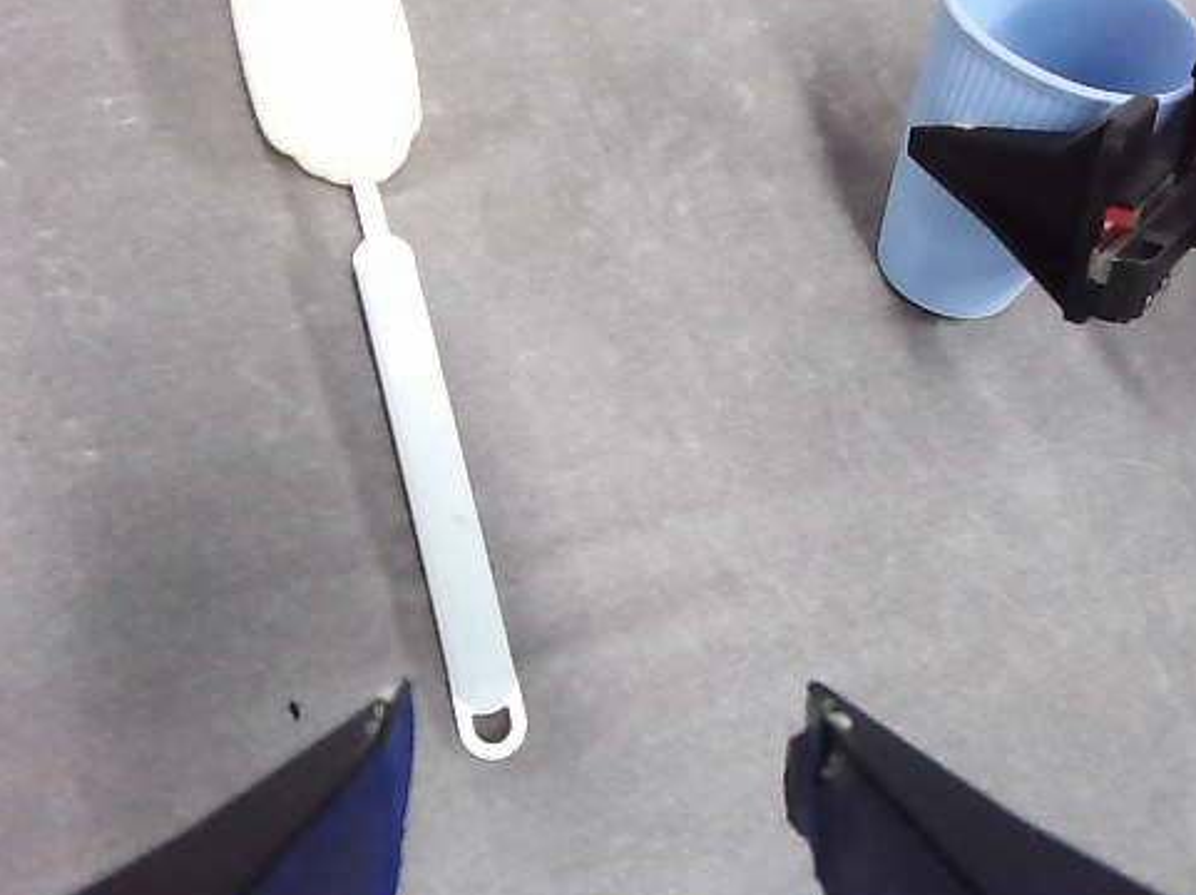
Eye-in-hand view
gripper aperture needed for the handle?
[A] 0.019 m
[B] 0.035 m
A

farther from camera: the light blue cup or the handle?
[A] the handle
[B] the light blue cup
B

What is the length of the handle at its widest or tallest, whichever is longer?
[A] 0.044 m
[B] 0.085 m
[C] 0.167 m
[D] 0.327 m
C

